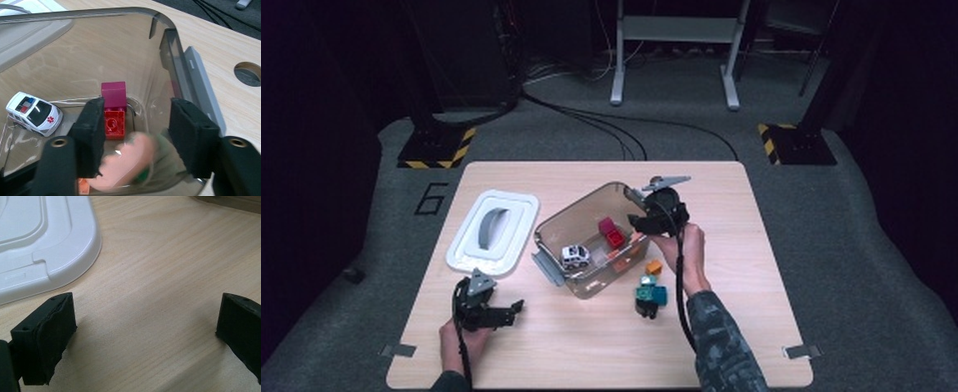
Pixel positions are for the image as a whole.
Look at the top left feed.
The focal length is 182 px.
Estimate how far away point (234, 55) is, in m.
0.304
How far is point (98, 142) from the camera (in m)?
0.079
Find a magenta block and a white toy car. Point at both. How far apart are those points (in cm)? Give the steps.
Magenta block: pixel (113, 94), depth ≈ 23.4 cm
White toy car: pixel (34, 113), depth ≈ 22.0 cm
Gap across the image ≈ 9.8 cm
Depth gap = 23.4 − 22.0 = 1.4 cm
Straight-line distance = √(gap across the image² + depth gap²) = √(9.8² + 1.4²) = 9.9 cm
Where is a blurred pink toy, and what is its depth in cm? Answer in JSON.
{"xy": [129, 160], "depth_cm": 21.0}
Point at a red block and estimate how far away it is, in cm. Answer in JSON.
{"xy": [114, 121], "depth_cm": 22.5}
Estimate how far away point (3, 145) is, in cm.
23.9
